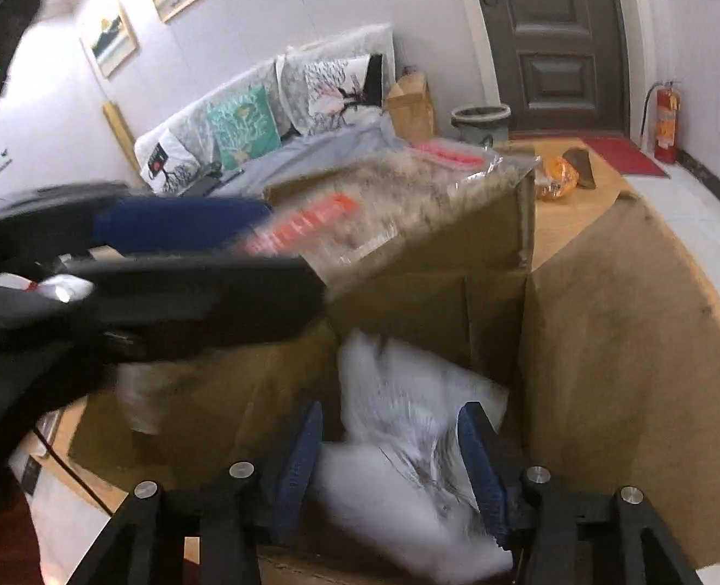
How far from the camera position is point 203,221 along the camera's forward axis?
95 mm

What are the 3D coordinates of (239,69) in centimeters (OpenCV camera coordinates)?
(-68.9, -125.5, 147.9)

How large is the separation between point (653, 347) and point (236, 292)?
0.119 metres

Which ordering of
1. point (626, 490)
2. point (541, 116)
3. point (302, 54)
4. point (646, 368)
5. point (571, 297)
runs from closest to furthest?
1. point (626, 490)
2. point (646, 368)
3. point (571, 297)
4. point (302, 54)
5. point (541, 116)

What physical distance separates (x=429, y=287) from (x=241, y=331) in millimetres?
141

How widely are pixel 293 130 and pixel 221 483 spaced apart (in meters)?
1.777

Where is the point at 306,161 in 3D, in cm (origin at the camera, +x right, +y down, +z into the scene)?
(-21.0, -50.7, 121.5)

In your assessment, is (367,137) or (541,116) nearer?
(367,137)

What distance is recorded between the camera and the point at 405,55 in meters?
1.356

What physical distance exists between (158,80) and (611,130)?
283.5cm

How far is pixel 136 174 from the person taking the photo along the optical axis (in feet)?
6.301

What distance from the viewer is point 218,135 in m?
1.532

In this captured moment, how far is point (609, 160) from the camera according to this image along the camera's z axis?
1304mm

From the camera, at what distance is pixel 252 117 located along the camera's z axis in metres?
1.446

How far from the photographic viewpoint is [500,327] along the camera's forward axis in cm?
19.2

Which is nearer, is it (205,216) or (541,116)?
(205,216)

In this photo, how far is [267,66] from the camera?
54.61 inches
